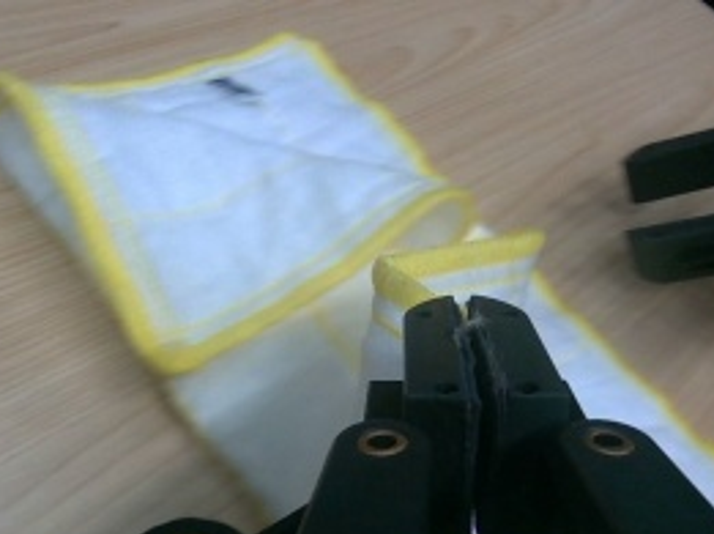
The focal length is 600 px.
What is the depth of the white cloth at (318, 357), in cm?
19.4
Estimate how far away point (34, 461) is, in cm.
15.1
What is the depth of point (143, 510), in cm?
15.2
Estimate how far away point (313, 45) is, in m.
0.270
